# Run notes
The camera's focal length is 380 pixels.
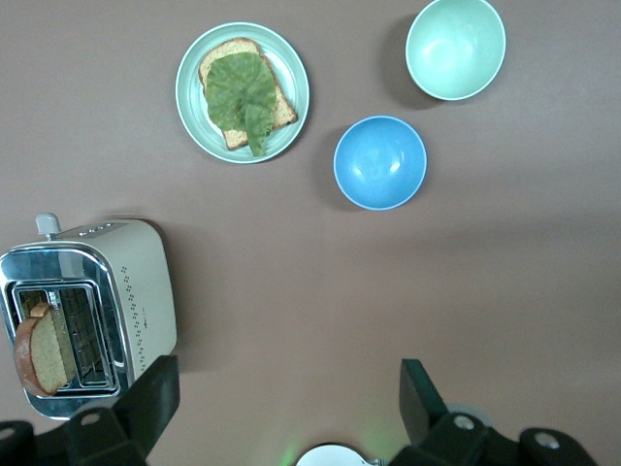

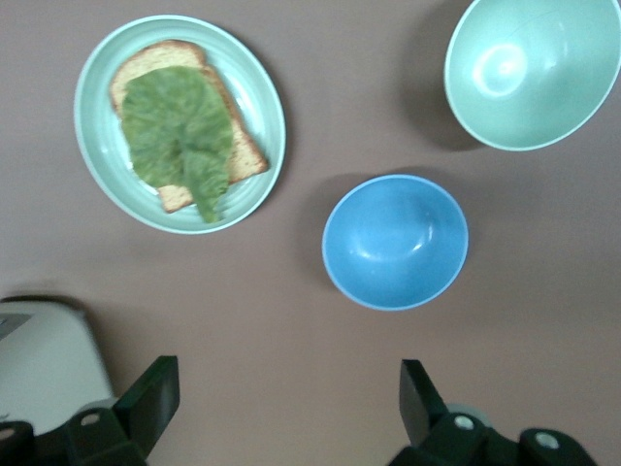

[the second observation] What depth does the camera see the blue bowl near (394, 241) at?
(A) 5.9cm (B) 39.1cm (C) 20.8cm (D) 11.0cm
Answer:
B
